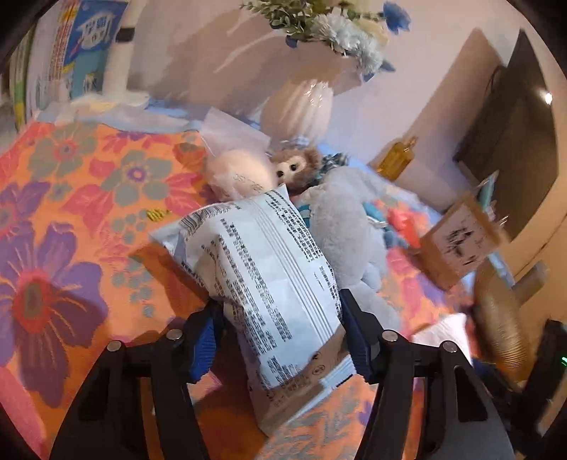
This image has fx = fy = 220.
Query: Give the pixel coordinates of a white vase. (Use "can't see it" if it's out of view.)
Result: (301, 106)
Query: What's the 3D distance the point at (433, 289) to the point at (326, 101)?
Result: 28.5 cm
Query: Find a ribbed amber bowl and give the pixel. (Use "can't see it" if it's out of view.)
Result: can't see it
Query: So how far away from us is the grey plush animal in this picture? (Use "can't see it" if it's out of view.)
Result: 13.3 cm
